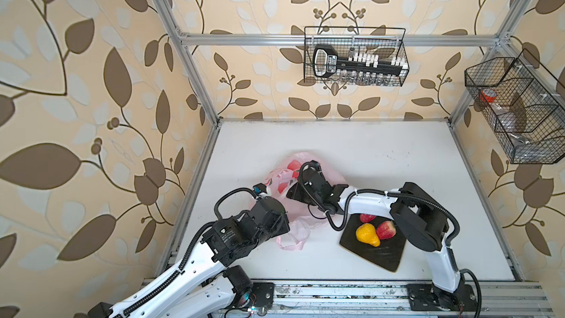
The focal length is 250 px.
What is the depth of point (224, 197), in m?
0.700
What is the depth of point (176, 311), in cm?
52.6
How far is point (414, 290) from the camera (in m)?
0.761
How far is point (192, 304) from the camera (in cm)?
55.4
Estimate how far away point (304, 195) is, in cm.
80.8
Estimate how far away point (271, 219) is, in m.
0.557
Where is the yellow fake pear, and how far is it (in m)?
(365, 233), 0.814 m
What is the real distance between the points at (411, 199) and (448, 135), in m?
0.742
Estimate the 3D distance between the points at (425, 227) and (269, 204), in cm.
33.3
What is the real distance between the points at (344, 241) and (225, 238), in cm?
46.1
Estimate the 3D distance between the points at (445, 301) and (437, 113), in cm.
86.2
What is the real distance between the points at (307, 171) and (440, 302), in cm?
49.9
